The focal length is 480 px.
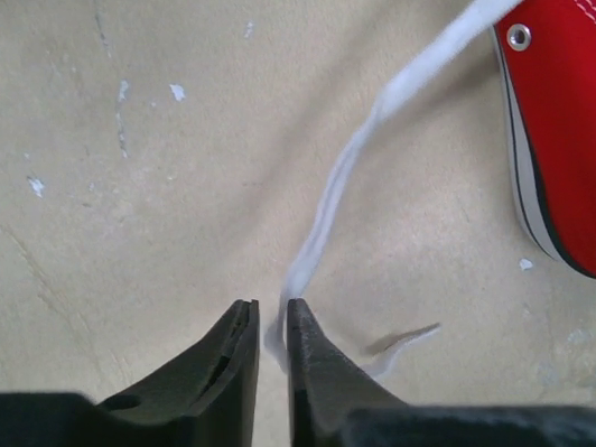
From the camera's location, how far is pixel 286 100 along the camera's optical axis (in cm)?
19.4

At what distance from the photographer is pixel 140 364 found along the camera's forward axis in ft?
0.711

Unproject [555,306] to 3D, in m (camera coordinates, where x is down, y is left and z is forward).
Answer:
(0.037, -0.115, 0.215)

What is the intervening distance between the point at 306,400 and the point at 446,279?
153mm

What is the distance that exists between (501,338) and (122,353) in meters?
0.171

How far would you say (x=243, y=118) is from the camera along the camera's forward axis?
0.195m

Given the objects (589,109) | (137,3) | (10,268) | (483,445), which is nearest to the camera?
(483,445)

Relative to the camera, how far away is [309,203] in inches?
7.98

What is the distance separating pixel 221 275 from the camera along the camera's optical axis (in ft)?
0.684

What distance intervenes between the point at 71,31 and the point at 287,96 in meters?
0.088

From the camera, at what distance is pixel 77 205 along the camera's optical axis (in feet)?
0.660

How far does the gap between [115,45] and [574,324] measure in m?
0.230

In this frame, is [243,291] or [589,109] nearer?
[589,109]

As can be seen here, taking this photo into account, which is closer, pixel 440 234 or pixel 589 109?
pixel 589 109

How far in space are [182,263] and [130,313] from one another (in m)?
0.033

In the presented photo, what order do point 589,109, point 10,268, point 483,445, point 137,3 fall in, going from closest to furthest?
1. point 483,445
2. point 589,109
3. point 137,3
4. point 10,268

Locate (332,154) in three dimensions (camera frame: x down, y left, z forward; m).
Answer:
(-0.028, -0.014, 0.199)

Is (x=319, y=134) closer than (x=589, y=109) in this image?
No

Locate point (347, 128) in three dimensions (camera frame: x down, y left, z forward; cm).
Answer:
(-3.9, -2.0, 19.7)

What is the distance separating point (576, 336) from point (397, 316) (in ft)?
0.275

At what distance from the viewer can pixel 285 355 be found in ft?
0.714

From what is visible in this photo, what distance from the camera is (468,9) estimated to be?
17.1 cm

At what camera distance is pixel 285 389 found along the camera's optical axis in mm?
221
